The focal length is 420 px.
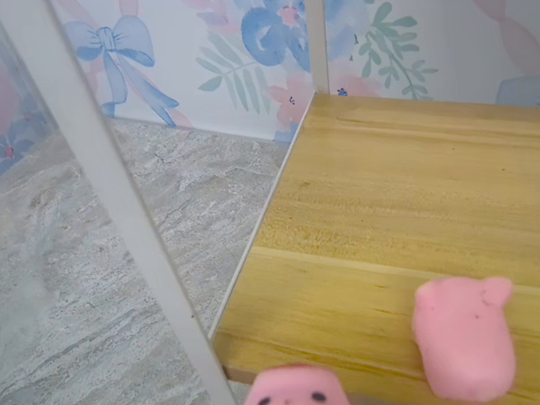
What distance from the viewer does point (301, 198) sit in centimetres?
22.5

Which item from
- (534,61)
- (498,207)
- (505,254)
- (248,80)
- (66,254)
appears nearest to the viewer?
(505,254)

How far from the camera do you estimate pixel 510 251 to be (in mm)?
181

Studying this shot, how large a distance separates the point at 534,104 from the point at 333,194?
33.4 cm

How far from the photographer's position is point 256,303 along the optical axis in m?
0.180

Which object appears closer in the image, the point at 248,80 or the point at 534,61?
the point at 534,61

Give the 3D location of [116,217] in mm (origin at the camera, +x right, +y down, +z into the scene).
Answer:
(-39, 4, 113)

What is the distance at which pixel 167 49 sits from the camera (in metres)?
0.584

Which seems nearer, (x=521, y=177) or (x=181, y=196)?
(x=521, y=177)

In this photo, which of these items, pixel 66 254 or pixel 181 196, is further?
pixel 181 196

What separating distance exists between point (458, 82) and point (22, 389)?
49.4 centimetres

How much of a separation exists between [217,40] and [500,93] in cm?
33.3

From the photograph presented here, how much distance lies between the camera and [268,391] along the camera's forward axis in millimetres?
92

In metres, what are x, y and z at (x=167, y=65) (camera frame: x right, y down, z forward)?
(-0.135, -0.169, 0.599)

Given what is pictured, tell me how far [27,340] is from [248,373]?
1.027 ft

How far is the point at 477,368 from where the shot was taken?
0.405ft

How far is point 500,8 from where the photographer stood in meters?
0.398

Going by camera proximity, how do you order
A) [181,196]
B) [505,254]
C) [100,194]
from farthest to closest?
[181,196], [505,254], [100,194]

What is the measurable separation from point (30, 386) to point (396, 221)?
1.073ft

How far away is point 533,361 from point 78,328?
1.206ft

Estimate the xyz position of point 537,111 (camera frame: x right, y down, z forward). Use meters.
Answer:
(0.164, -0.051, 0.252)

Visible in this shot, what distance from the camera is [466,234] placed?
192mm

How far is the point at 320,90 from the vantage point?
29.9 centimetres
